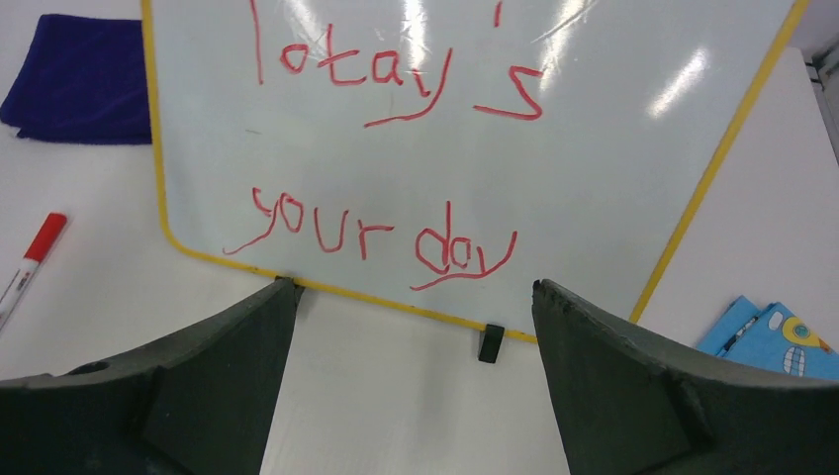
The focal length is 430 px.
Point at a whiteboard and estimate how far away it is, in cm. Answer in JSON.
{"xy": [426, 152], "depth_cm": 26.4}
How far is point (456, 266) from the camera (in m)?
0.294
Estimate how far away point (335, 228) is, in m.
0.294
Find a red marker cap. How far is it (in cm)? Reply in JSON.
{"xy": [56, 220], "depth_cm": 34.7}
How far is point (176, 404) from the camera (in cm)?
7.6
